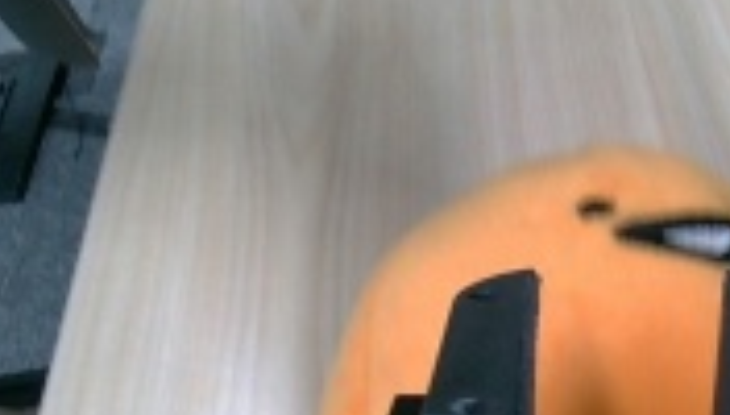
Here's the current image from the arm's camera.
Estimate the real-world distance between point (39, 338) and point (669, 317). Measure in metres.
=> 1.14 m
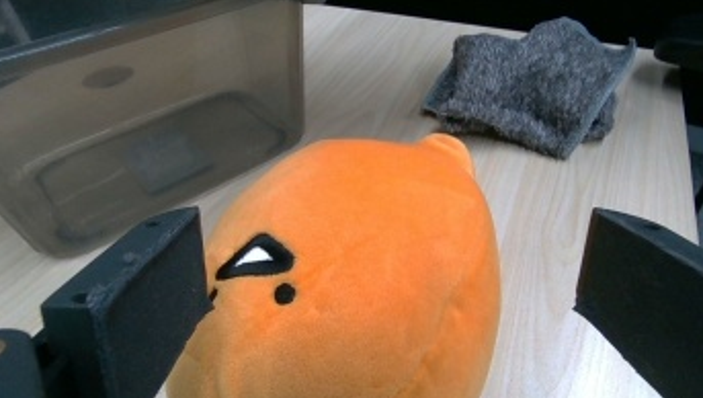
Estimate the real-world distance between point (642, 193) and point (134, 362). Measure in metres.
=> 0.32 m
